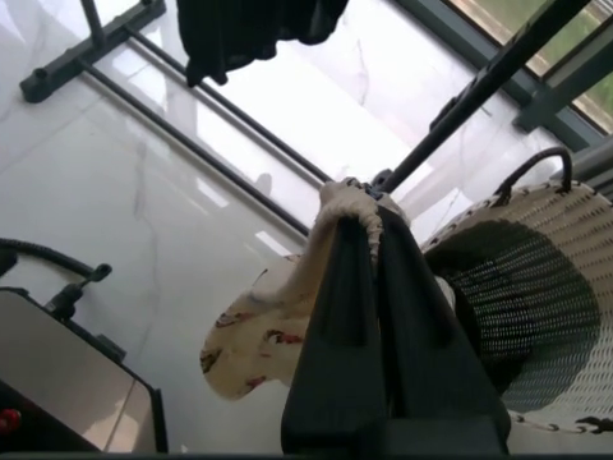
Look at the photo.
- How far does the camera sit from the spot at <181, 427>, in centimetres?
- 79.9 centimetres
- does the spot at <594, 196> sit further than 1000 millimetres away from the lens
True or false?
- false
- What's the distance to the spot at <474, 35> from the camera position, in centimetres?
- 122.8 centimetres
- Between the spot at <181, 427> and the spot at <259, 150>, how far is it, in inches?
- 24.3 inches
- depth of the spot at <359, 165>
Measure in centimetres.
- 106.3 centimetres
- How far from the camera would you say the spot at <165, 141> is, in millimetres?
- 962 millimetres
